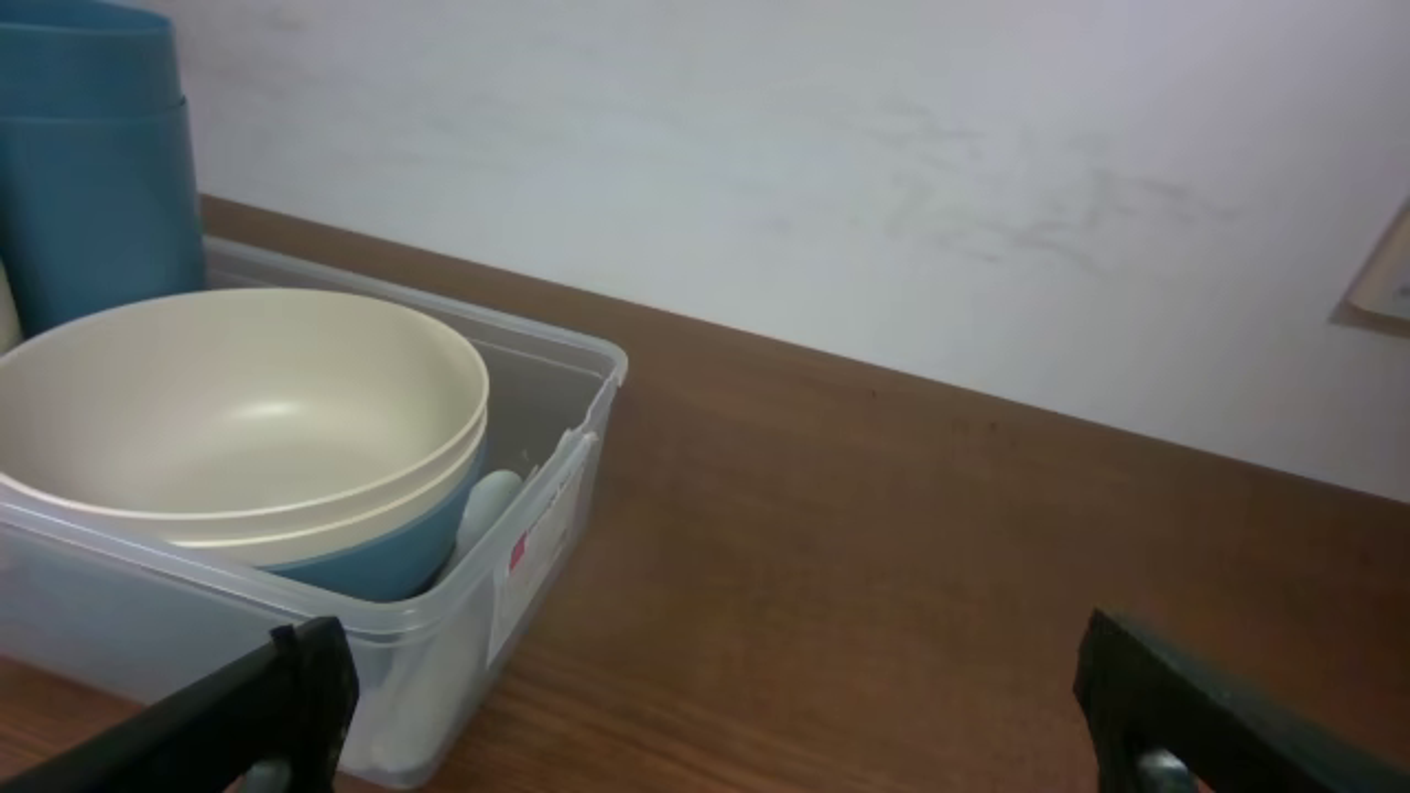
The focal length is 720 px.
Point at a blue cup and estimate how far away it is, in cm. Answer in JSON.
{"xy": [100, 221], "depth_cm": 28.3}
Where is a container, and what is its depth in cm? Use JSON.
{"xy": [128, 613], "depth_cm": 21.0}
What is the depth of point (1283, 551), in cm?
48.0
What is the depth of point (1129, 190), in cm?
53.4
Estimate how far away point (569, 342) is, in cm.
33.5
